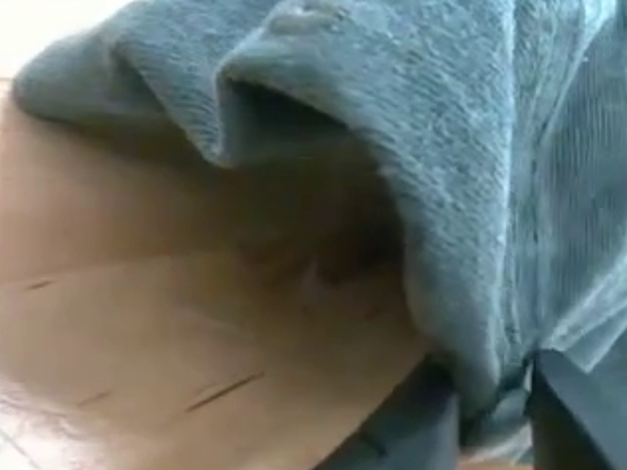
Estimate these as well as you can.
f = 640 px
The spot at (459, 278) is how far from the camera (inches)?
The camera is 3.4 in from the spot at (459, 278).
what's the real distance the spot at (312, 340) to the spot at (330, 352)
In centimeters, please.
My estimate is 0.5 cm.
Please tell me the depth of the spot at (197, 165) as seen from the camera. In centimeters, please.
The camera is 12.2 cm from the spot at (197, 165).
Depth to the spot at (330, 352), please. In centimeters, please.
Approximately 12.8 cm.
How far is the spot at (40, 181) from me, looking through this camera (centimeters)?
Its depth is about 10.4 cm.
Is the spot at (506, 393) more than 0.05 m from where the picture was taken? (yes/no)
yes
